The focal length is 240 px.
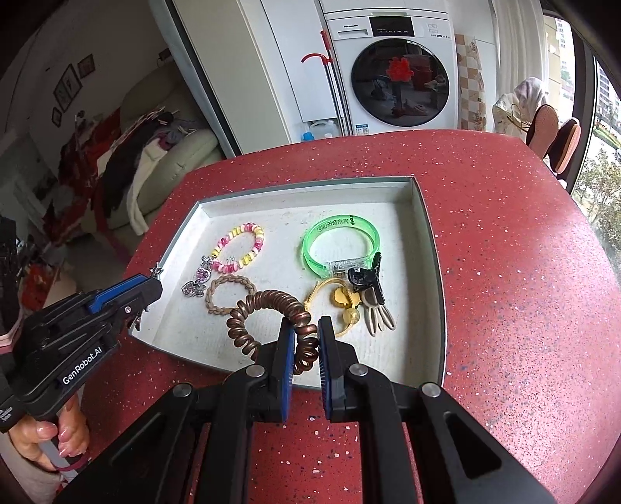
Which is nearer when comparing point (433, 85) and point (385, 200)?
point (385, 200)

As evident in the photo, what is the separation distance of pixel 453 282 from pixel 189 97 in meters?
1.52

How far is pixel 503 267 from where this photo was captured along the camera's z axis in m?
0.17

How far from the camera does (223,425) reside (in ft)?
0.17

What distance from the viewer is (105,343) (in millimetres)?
94

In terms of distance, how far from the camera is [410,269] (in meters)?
0.20

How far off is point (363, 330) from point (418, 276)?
7.0 cm

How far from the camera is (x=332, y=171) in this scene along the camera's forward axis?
33.1 centimetres

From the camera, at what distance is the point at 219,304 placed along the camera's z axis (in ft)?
0.77

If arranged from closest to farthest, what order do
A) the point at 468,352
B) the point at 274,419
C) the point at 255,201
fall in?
the point at 274,419
the point at 468,352
the point at 255,201

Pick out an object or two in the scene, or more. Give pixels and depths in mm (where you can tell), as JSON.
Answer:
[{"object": "pink-yellow bead bracelet", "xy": [240, 248]}, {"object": "black clip", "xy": [365, 277], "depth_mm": 185}, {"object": "grey tray", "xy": [431, 248], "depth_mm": 178}, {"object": "green bangle", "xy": [339, 248]}, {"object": "brown coil hair tie", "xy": [272, 314]}, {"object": "braided brown band", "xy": [228, 294]}]

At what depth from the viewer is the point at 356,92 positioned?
931 millimetres

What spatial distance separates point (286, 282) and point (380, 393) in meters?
0.17

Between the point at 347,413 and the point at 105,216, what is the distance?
1393mm

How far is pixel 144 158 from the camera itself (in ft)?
2.83

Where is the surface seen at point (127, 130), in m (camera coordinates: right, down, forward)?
(-0.932, -0.710, 0.854)

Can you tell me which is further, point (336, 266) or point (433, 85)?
point (433, 85)

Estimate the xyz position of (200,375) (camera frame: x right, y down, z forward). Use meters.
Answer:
(-0.100, 0.107, 0.196)
